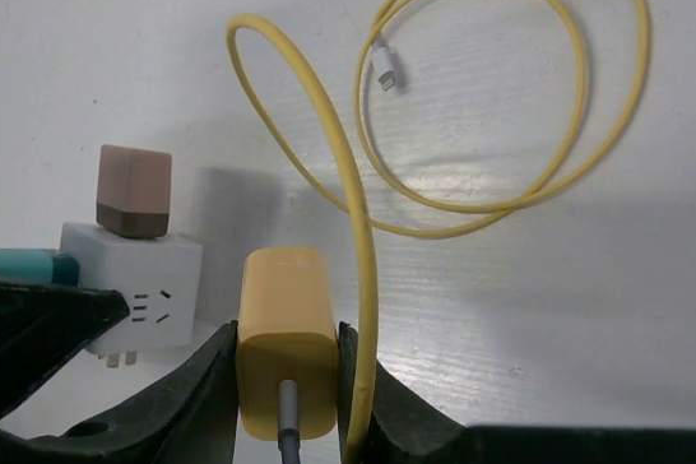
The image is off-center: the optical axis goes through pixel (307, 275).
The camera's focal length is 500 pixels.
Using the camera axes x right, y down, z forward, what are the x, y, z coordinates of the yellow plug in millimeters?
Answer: (-5, 15, 125)
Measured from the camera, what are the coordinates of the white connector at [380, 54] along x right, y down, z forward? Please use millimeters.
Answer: (36, -108, 244)
